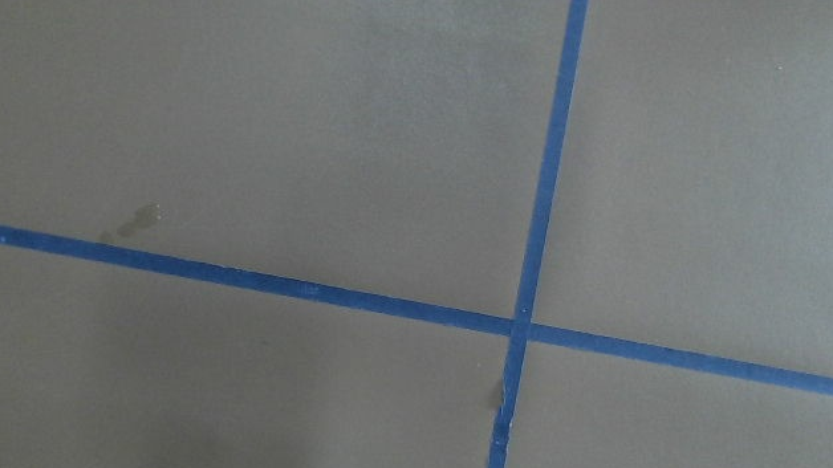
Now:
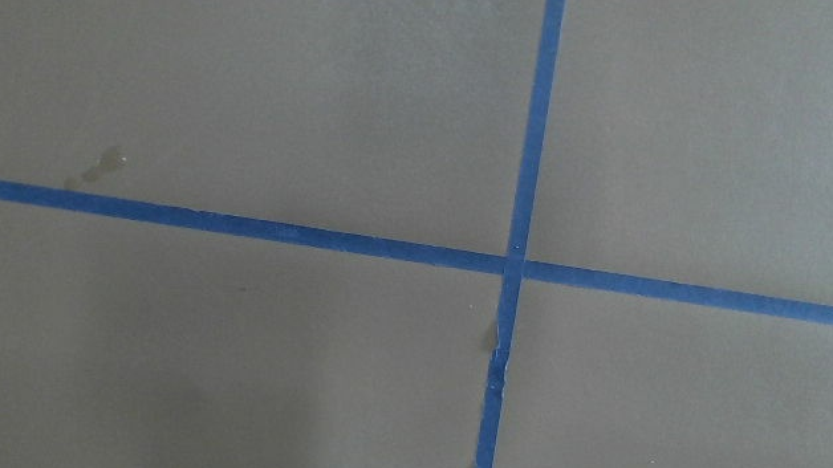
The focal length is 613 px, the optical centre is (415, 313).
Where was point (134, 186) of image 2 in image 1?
[165, 242]
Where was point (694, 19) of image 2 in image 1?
[691, 106]
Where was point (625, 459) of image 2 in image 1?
out of view
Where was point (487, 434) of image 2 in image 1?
out of view
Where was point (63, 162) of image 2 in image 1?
[99, 217]
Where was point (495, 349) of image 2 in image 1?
[500, 406]
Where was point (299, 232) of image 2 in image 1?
[319, 290]
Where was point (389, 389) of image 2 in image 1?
[398, 441]
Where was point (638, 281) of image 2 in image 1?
[636, 346]
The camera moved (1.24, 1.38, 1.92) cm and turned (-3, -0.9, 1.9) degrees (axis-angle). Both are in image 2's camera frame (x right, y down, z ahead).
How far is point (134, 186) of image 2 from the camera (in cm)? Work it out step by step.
Same point in image 1: (165, 242)
Lens distortion: small
Corrected for the turn = (165, 242) rotated by (3, 0.9, -1.9) degrees = (172, 218)
Parallax in x = 172 - 134 = 38 px
Pixels from centre = 172 - 415 = -243 px
Depth = (focal length * move right - pixels from centre * move ahead) / parallax = (613 * 1.24 - (-243) * 1.92) / 38 = (760.12 - (-466.56)) / 38 = 1226.68 / 38 = 32.3 cm
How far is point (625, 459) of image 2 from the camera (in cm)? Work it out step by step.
Same point in image 1: out of view, so can't triangulate
Depth: about 33.4 cm
